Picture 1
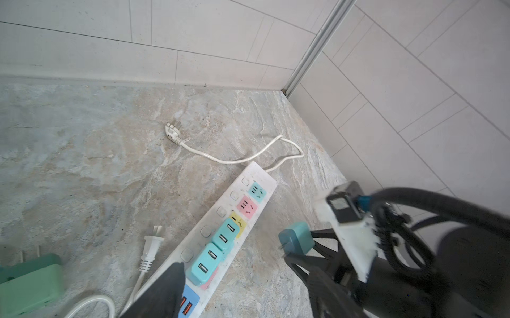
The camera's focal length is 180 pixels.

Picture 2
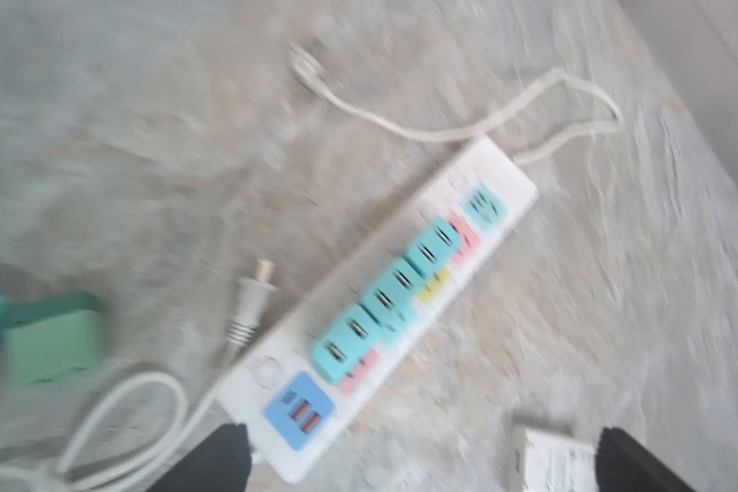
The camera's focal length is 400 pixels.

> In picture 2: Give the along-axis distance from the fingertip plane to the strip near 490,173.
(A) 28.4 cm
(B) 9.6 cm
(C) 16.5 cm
(A)
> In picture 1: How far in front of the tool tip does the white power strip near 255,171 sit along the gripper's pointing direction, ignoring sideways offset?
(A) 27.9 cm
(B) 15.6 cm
(A)
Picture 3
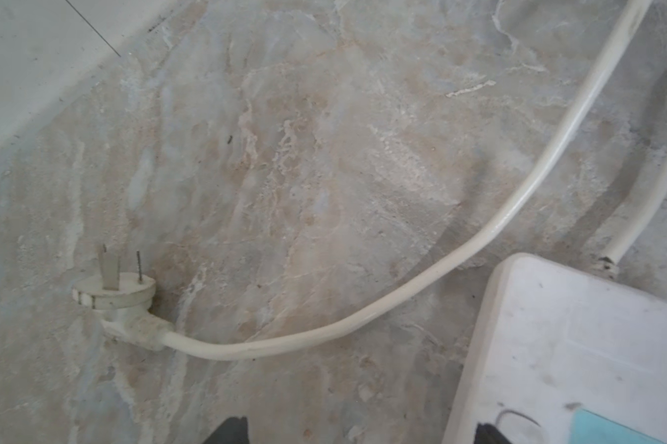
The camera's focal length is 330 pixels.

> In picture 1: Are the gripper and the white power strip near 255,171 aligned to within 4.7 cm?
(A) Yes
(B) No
(B)
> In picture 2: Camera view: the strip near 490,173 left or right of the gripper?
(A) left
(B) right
(B)
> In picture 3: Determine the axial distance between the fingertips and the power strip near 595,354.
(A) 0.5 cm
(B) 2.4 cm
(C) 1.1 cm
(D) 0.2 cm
(B)
